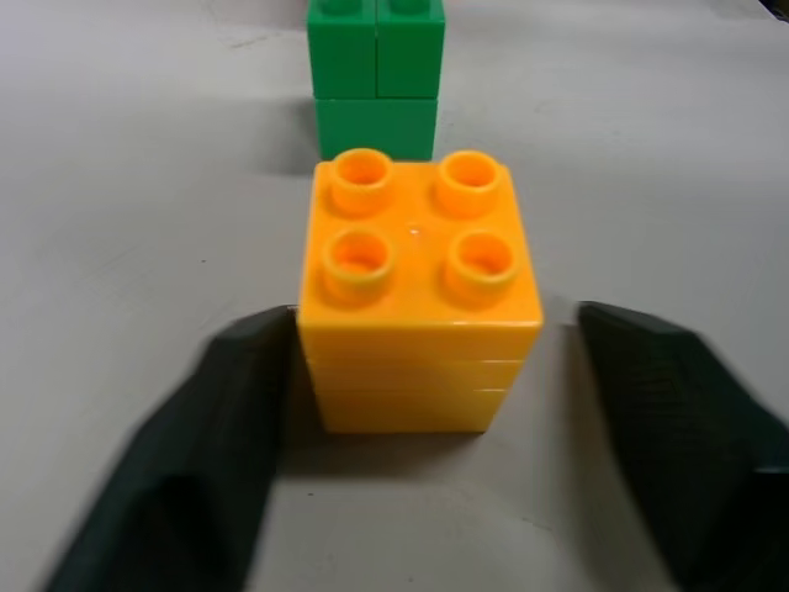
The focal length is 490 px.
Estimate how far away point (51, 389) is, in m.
0.097
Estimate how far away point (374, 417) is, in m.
0.086
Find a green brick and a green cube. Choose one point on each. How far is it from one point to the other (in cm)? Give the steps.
Green brick: pixel (392, 126), depth ≈ 12.8 cm
Green cube: pixel (412, 25), depth ≈ 10.7 cm
Offset across the image ≈ 1.6 cm
Depth offset = 12.8 - 10.7 = 2.1 cm
Straight-line distance = √(offset across the image² + depth offset²) = √(1.6² + 2.1²) = 2.6 cm
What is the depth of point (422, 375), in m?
0.077
